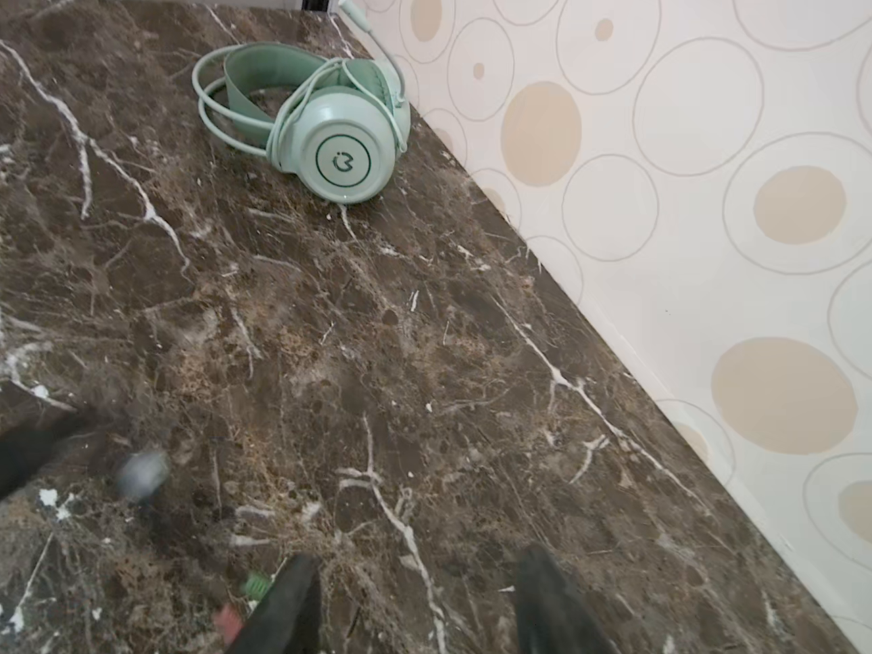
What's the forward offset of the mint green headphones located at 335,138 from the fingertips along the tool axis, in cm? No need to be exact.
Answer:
37cm
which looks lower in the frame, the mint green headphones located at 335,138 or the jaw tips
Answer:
the jaw tips
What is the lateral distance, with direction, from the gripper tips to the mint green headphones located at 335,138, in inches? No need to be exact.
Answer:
3in left
